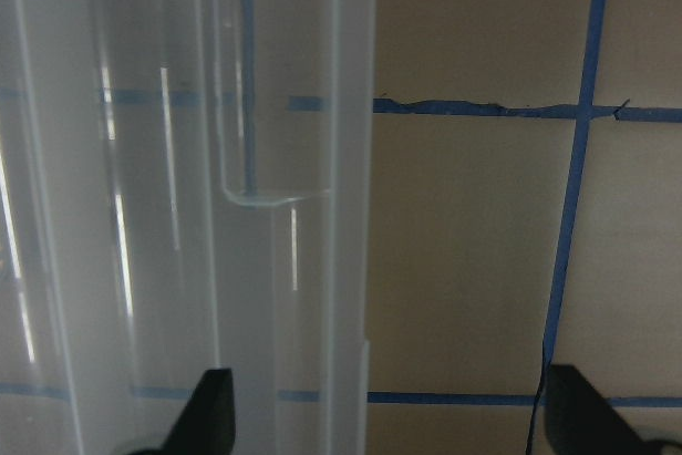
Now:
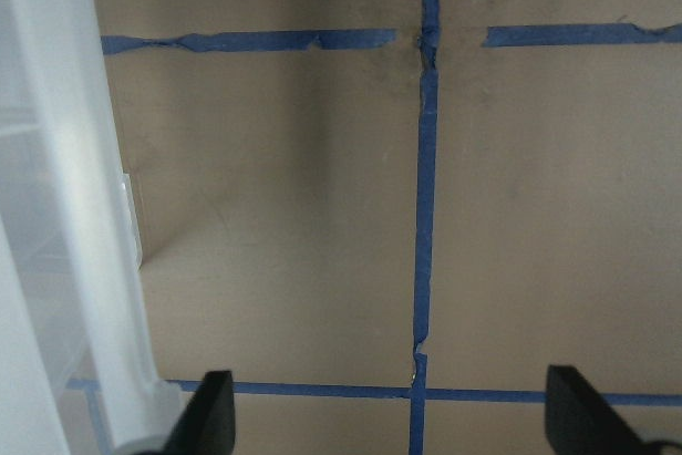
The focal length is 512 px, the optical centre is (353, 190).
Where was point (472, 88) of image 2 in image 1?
[279, 139]
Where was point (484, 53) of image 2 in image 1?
[287, 114]
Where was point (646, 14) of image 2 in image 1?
[398, 93]
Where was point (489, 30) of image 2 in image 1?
[290, 97]
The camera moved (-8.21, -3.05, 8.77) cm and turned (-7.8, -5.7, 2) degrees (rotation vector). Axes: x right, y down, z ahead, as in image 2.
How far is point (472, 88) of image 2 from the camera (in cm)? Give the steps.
In image 1: (279, 139)
Lens distortion: small
Without the rotation = (279, 139) rotated by (7.8, 5.7, -2) degrees = (326, 70)
Shift in x = 326 - 472 = -146 px
Pixels from centre = 326 - 353 = -27 px
Depth = (focal length · move right - pixels from centre · move ahead) / shift = (512 · (-8.21) - (-27) · 8.77) / (-146) = (-4203.52 - (-236.79)) / (-146) = -3966.73 / (-146) = 27.2 cm
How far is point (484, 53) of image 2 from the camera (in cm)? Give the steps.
In image 1: (287, 114)
Lens distortion: small
Without the rotation = (287, 114) rotated by (7.8, 5.7, -2) degrees = (333, 43)
Shift in x = 333 - 484 = -151 px
Pixels from centre = 333 - 353 = -20 px
Depth = (focal length · move right - pixels from centre · move ahead) / shift = (512 · (-8.21) - (-20) · 8.77) / (-151) = (-4203.52 - (-175.4)) / (-151) = -4028.12 / (-151) = 26.7 cm
